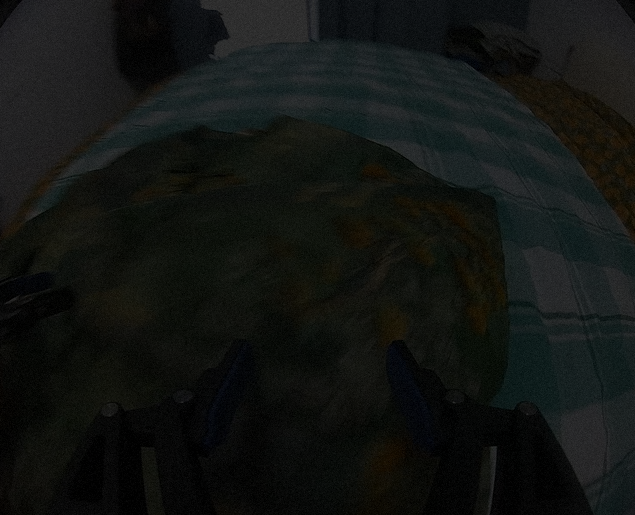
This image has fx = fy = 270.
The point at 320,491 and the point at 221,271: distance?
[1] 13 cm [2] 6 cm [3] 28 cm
[1]
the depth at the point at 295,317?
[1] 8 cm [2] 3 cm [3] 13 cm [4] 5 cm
[3]
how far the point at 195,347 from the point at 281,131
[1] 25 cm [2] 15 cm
[1]
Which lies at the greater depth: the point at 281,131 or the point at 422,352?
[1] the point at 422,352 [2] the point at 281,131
[2]
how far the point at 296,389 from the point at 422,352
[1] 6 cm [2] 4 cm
[1]
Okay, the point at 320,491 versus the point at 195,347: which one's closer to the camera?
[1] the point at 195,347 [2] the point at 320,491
[2]
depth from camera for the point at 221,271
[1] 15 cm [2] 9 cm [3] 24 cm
[1]
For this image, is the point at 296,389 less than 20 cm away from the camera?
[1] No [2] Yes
[2]
